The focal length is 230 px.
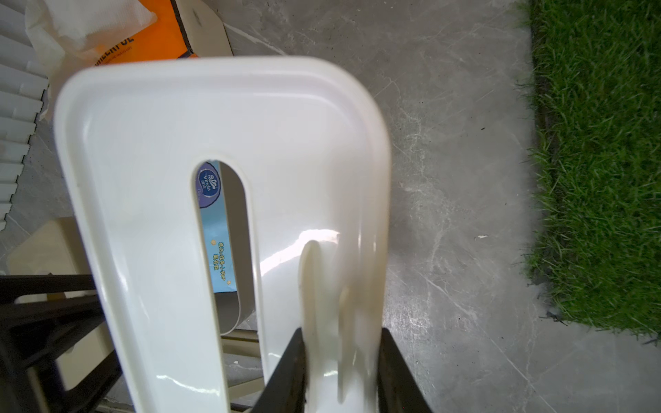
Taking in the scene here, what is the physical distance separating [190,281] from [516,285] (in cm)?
27.7

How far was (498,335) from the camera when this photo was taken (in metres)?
0.235

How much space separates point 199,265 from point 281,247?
0.042 meters

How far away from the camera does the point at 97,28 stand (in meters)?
0.203

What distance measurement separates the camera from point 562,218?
0.653ft

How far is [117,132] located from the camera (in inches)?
3.54

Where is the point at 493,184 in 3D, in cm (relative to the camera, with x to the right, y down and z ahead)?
(15.5, -2.0, 23.2)

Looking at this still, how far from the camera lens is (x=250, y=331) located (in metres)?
0.307

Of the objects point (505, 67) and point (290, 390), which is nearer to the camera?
point (290, 390)

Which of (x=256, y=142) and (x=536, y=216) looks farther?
(x=536, y=216)

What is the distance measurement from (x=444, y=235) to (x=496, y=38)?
188 millimetres

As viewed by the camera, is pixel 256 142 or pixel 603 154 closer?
pixel 256 142

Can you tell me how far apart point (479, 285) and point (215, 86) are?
10.63 inches

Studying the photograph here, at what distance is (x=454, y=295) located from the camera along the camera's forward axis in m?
0.244

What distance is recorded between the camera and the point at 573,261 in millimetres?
195

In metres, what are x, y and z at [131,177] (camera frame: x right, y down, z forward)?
(-0.083, -0.011, 0.094)

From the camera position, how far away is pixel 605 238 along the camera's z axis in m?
0.189
